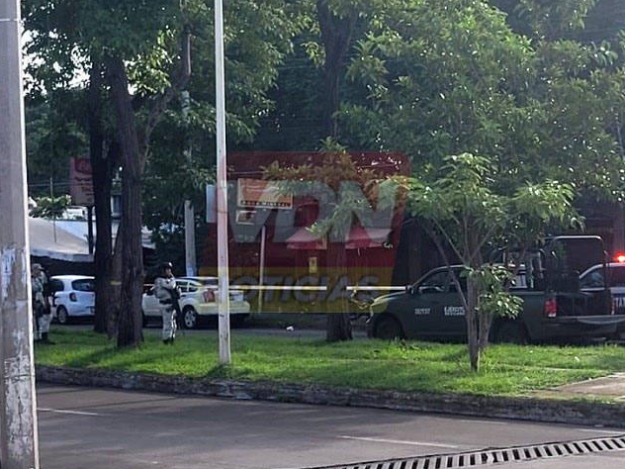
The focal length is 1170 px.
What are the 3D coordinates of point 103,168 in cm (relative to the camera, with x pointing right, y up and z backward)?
(-484, 152, -2693)

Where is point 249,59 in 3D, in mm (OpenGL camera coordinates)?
(-1221, 3395, -22657)

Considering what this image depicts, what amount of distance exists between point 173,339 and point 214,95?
5.43 m

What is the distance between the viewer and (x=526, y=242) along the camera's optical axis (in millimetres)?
17403

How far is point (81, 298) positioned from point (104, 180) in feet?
40.7

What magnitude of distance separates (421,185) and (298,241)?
17409 millimetres

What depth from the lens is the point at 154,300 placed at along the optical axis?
116ft

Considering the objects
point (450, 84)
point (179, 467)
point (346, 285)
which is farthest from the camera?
point (346, 285)

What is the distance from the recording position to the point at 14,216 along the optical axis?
28.7 ft

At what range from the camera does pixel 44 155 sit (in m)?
26.6

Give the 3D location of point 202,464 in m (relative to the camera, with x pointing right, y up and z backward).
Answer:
(-1.02, -2.13, -10.77)

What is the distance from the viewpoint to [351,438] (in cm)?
1245

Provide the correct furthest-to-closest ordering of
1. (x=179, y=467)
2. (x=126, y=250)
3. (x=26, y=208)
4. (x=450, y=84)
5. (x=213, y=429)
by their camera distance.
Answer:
(x=126, y=250)
(x=450, y=84)
(x=213, y=429)
(x=179, y=467)
(x=26, y=208)

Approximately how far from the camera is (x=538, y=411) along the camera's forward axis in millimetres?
13949

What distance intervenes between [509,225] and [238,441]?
620cm

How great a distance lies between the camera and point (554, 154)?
55.6 ft

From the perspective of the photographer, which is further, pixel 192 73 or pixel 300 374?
pixel 192 73

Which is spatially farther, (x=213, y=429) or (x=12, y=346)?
(x=213, y=429)

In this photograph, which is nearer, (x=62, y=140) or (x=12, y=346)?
(x=12, y=346)

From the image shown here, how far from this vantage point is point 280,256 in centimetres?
3409

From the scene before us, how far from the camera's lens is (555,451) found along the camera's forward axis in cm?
1137

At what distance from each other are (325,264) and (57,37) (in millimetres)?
12942

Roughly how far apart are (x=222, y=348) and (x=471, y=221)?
445 centimetres
